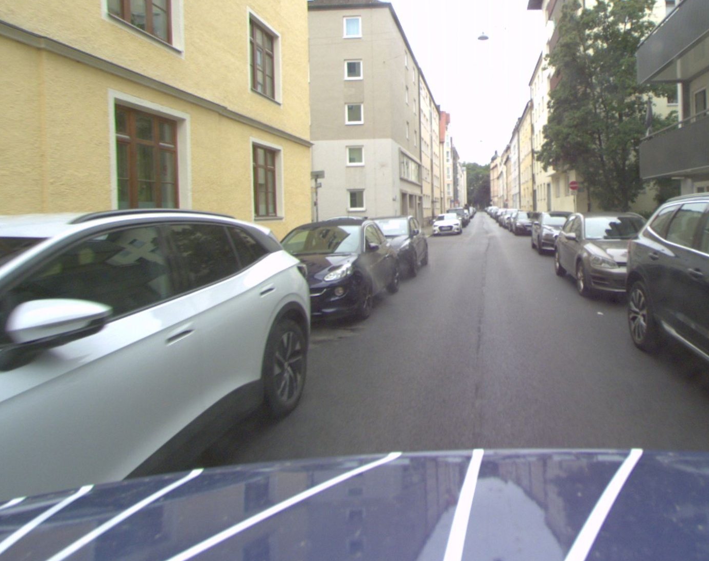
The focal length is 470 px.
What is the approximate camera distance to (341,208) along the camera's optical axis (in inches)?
1213

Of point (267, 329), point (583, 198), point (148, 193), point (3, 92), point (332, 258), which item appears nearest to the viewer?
point (267, 329)

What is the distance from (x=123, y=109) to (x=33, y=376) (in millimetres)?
7632

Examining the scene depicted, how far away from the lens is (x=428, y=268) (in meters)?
13.6

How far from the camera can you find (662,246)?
4.09m

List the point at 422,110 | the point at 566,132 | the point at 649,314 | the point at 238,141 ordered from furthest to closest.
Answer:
the point at 422,110 → the point at 566,132 → the point at 238,141 → the point at 649,314

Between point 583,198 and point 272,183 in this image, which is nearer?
point 272,183

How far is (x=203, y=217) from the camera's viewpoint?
35.4ft

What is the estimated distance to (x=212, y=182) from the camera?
36.1 feet

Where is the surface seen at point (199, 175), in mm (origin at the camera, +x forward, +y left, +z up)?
(10547, 2983, 2192)

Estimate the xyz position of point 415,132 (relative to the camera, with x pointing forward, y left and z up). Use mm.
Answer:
(38567, -5226, 12446)

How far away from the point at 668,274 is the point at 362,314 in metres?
4.32

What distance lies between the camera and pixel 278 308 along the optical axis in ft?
13.1

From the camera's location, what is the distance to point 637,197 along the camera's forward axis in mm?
22480

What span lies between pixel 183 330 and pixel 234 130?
973cm

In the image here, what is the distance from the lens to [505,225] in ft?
125

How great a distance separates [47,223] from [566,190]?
30.6 m

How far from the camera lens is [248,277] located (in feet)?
12.9

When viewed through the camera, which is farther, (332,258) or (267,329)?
(332,258)

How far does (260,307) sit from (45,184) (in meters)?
5.17

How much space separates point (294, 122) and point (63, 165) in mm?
8393

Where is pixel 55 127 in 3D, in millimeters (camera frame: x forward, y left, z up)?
(7466, 3886, 2154)

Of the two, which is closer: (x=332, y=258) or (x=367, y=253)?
(x=367, y=253)
